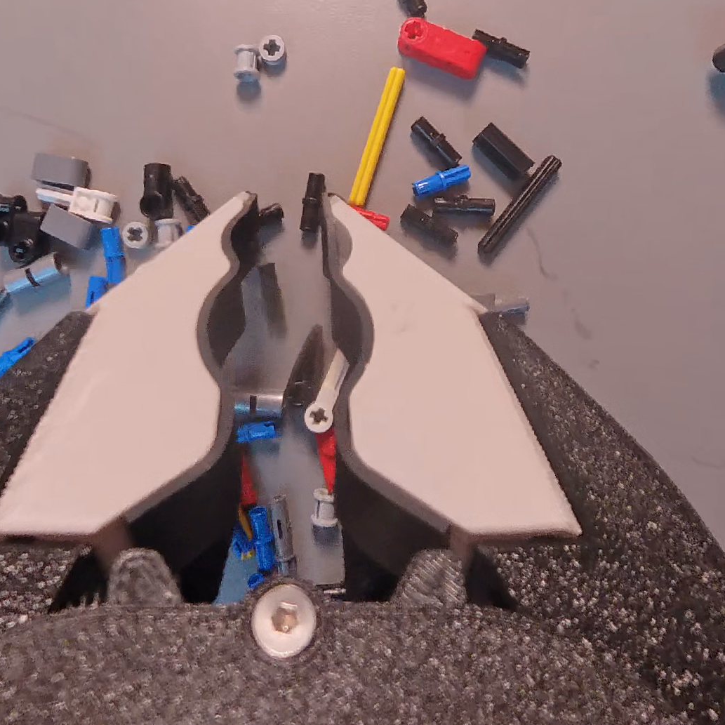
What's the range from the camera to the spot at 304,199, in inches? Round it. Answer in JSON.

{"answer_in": 6}

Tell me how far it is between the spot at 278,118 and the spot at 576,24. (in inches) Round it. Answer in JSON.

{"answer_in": 3}

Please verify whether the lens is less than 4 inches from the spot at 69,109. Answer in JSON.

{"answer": false}

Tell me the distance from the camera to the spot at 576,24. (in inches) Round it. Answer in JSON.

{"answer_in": 6}

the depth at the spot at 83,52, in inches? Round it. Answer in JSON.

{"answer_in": 6}

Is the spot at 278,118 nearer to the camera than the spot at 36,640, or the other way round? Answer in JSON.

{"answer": "spot at 36,640"}

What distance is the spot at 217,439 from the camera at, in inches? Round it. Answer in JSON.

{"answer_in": 3}

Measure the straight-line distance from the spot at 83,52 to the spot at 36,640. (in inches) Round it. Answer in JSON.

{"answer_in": 6}

